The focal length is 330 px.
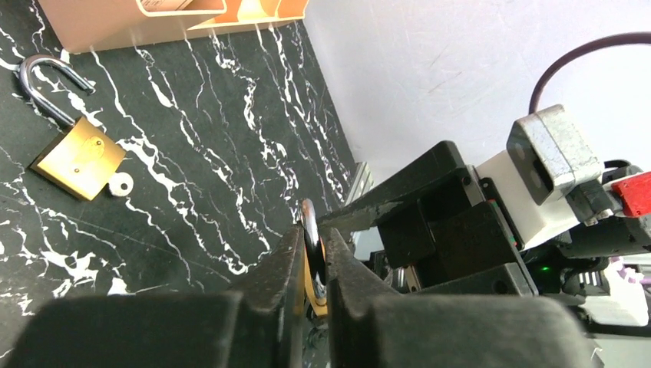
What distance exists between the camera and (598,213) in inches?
6.45

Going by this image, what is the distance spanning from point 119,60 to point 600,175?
0.338 metres

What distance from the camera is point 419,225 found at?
0.730 ft

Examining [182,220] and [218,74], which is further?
[218,74]

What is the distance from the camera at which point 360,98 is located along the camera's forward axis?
659mm

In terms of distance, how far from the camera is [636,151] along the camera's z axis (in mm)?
562

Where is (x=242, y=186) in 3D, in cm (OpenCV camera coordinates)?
(-9.2, -0.1, 39.5)

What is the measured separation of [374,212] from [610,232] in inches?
5.85

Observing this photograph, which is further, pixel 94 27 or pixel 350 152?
pixel 350 152

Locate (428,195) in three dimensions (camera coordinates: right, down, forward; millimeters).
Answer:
(74, 6, 224)

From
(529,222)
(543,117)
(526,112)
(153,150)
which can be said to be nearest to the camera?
(543,117)

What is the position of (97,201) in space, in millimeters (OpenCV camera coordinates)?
(-168, 11, 248)

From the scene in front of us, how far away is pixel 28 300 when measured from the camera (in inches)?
8.16

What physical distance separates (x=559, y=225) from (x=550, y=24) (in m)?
0.455

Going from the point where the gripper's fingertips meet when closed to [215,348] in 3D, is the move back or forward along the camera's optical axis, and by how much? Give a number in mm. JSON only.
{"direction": "back", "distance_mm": 119}

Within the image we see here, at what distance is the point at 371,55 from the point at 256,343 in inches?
24.41

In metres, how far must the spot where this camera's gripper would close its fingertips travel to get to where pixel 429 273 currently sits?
0.110

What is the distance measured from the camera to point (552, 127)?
0.166 meters

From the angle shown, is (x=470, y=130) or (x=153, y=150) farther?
(x=470, y=130)

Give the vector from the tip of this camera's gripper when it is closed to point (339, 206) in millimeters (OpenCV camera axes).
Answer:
(41, 19, 487)

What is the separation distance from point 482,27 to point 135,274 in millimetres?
578

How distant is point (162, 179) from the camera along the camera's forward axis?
0.984 feet

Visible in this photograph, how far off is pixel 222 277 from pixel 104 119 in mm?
190

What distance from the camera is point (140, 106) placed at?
0.938ft

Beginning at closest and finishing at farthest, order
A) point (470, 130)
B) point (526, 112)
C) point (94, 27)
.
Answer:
point (94, 27)
point (526, 112)
point (470, 130)

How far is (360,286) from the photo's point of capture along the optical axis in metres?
0.079

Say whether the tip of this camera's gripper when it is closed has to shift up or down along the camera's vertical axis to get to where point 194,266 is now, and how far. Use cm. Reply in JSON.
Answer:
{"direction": "down", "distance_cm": 6.0}
